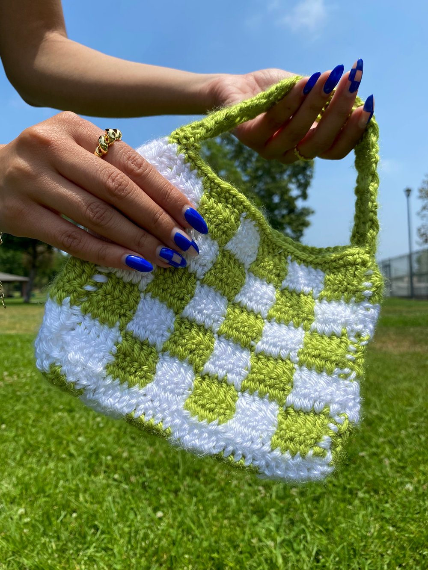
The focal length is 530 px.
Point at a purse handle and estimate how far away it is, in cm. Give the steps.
Position in the image: (362, 152)
Edge pixels: (221, 108), (375, 192)
Span in pixels = √((375 − 221)² + (192 − 108)²) = 175 px
True span ≈ 13.0 cm
Distance from the camera = focal length × true span / span in pixels = 530 × 13.0 / 175 = 39.4 cm
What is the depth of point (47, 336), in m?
0.317
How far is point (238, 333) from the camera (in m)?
0.362
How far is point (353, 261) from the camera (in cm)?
38.6
